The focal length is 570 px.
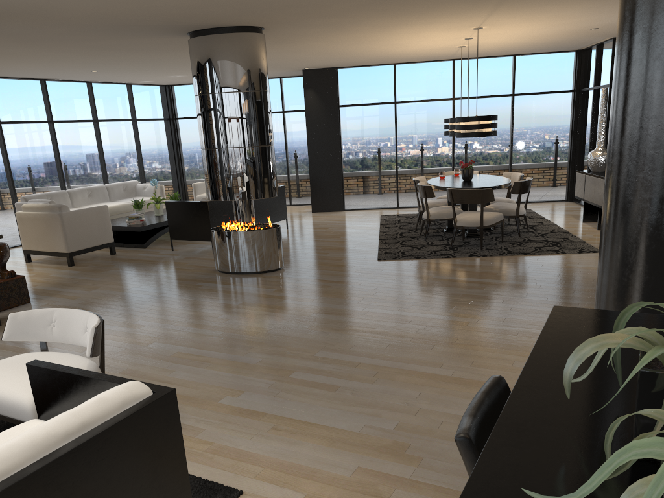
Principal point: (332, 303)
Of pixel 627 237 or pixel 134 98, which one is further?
pixel 134 98

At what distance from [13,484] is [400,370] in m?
2.75

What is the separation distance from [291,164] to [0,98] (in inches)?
223

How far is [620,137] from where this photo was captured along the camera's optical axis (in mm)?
2446

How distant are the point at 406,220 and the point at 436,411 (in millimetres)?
7029

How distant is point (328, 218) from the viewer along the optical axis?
35.8ft

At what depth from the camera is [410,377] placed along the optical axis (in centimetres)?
386

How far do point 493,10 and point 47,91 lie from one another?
7.80 metres

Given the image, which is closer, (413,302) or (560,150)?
(413,302)

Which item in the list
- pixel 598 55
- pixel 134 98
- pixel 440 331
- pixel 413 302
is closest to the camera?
pixel 440 331

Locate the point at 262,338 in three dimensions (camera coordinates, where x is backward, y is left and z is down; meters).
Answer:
(-4.77, 0.57, 0.29)

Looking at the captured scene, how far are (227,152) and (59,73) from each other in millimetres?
4756

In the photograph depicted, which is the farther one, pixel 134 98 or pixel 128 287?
pixel 134 98

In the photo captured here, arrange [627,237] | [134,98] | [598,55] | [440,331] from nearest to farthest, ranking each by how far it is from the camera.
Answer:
[627,237], [440,331], [598,55], [134,98]

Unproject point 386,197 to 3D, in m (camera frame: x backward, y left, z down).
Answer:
(-11.60, -1.10, -2.16)

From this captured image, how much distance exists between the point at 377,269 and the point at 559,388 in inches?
220

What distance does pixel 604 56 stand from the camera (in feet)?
30.9

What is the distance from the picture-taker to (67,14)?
5.10 meters

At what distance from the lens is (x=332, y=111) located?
11.1 m

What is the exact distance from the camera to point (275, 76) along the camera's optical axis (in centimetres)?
1195

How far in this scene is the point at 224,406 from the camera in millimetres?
3611

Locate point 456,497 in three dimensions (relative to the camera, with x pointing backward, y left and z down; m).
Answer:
(-2.60, -0.56, 0.88)

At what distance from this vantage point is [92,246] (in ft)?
27.1
